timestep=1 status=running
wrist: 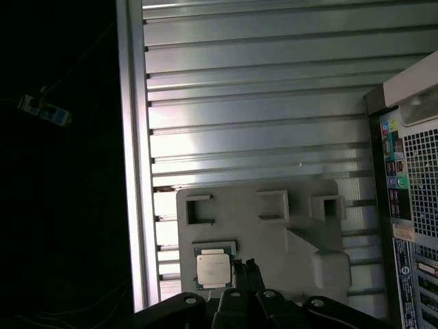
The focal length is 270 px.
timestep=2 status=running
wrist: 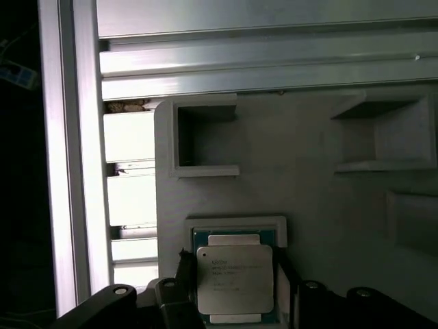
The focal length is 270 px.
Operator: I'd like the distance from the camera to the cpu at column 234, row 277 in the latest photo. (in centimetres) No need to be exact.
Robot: 15 cm.
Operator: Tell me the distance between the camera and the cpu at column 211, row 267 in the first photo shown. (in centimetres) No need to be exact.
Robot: 35 cm.
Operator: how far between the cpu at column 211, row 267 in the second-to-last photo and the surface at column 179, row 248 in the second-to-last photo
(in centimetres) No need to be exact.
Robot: 5 cm.
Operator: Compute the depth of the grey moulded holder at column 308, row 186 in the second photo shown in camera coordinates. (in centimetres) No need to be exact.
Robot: 16 cm.
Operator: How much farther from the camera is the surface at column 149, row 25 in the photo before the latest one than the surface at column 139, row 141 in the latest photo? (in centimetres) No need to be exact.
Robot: 21 cm.
